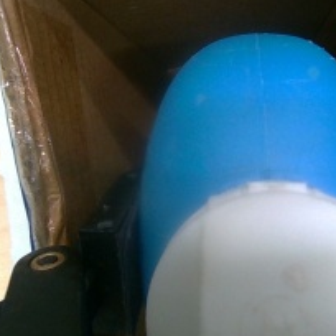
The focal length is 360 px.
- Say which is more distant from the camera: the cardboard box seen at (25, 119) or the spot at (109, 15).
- The spot at (109, 15)
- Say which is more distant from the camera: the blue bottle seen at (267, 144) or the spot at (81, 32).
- The spot at (81, 32)
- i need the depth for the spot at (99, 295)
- 7.3cm
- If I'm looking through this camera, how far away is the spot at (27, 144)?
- 6.6cm
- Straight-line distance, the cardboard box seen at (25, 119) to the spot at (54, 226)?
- 2.1cm
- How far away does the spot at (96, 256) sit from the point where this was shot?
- 7.0cm
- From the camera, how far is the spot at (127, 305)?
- 7.3cm
